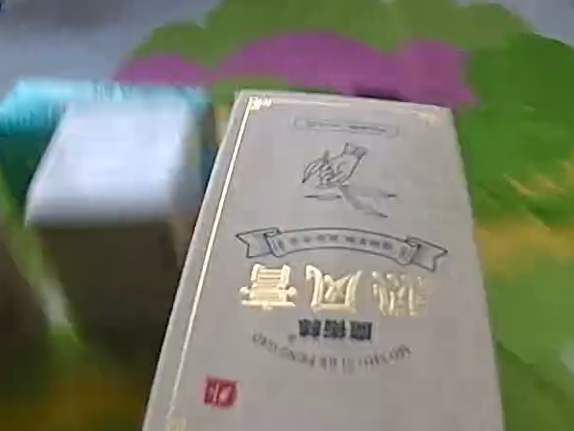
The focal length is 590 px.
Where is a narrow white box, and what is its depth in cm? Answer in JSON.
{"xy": [321, 430], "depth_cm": 7.9}
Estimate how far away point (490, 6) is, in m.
0.253
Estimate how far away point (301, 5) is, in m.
0.245
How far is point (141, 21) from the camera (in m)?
0.243
